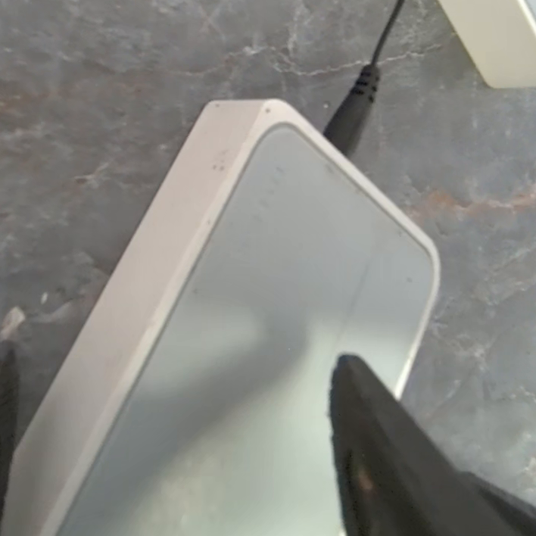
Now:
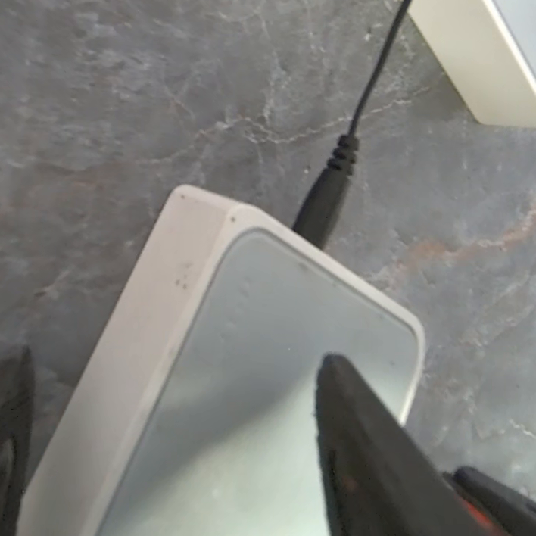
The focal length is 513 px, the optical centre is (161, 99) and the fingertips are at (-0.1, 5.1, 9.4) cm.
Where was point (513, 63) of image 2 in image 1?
[521, 17]
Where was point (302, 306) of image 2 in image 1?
[328, 206]
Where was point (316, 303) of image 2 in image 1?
[340, 205]
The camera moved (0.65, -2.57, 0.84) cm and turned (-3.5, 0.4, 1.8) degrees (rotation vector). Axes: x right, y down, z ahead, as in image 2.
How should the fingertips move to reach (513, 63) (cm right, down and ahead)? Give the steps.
Same point in image 1: (521, 17)
Lens distortion: small
Corrected for the turn = (521, 17) rotated by (3.5, -0.4, -1.8) degrees = (517, -26)
Parallax in y = -26 - 63 = -89 px
Pixels from centre = -26 - 99 = -125 px
Depth = (focal length * move down - pixels from centre * move ahead) / parallax = (513 * (-2.57) - (-125) * 0.84) / (-89) = (-1318.41 - (-105)) / (-89) = -1213.41 / (-89) = 13.6 cm
Right of the camera = (x - centre x) * depth / focal length = (513 - 161) * 13.6 / 513 = 9.3 cm
Down from the camera = (y - centre y) * depth / focal length = (63 - 99) * 13.6 / 513 = -1.0 cm
Offset = (right, down, depth) - fingertips = (9.3, -1.0, 13.6) - (-0.1, 5.1, 9.4) = (9.4, -6.1, 4.2) cm
Would the fingertips close on that exact spot? no
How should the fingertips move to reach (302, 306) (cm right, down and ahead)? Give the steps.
Same point in image 1: (328, 206)
Lens distortion: small
Corrected for the turn = (328, 206) rotated by (3.5, -0.4, -1.8) degrees = (325, 168)
Parallax in y = 168 - 306 = -138 px
Pixels from centre = 168 - 99 = 69 px
Depth = (focal length * move down - pixels from centre * move ahead) / parallax = (513 * (-2.57) - 69 * 0.84) / (-138) = (-1318.41 - 57.96) / (-138) = -1376.37 / (-138) = 10.0 cm
Right of the camera: about 2.7 cm
Down from the camera: about 3.8 cm
Offset = (right, down, depth) - fingertips = (2.7, 3.8, 10.0) - (-0.1, 5.1, 9.4) = (2.8, -1.3, 0.6) cm
Would the fingertips close on that exact spot? maybe
